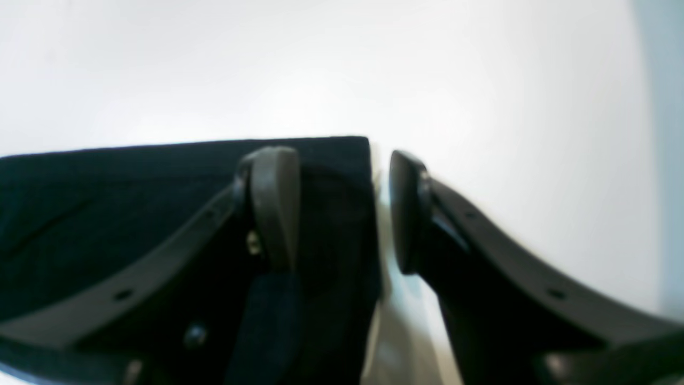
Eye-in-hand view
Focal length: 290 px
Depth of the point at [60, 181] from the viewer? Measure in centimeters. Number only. 12.2
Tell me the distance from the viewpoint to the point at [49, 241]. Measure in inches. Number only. 4.6
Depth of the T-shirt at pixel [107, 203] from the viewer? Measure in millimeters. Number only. 119
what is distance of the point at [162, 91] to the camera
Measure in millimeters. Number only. 132
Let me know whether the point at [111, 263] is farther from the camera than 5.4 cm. Yes.
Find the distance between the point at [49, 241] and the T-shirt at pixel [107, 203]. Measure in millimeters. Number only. 28
